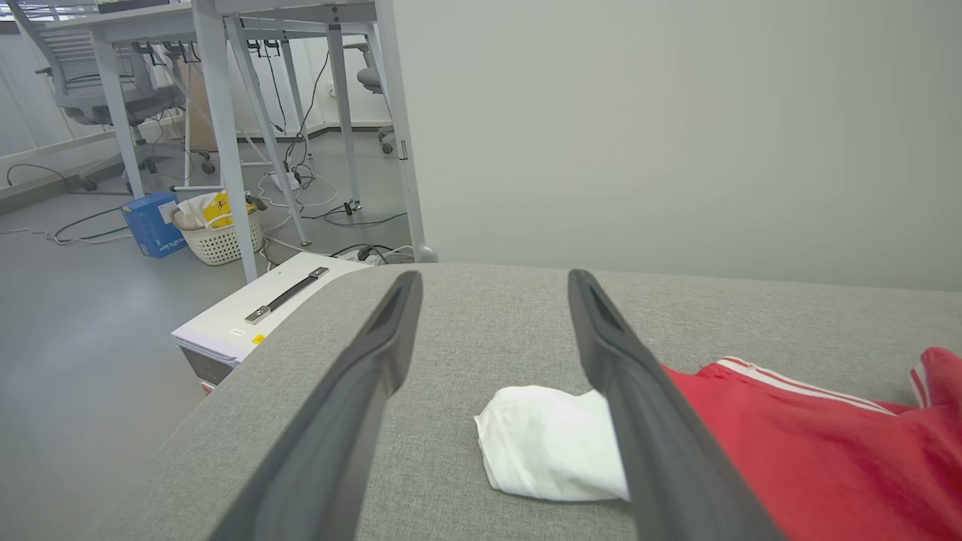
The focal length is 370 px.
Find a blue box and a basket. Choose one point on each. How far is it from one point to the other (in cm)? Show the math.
Blue box: pixel (148, 211), depth ≈ 123.1 cm
Basket: pixel (212, 243), depth ≈ 120.1 cm
Difference in the image plane ≈ 28.0 cm
Depth difference = 123.1 - 120.1 = 3.0 cm
Straight-line distance = √(difference in the image plane² + depth difference²) = √(28.0² + 3.0²) = 28.2 cm
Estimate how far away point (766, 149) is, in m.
0.51
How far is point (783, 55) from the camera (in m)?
0.45
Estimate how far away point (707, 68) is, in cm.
48.1
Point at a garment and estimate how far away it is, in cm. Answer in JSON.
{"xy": [846, 459], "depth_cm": 19.8}
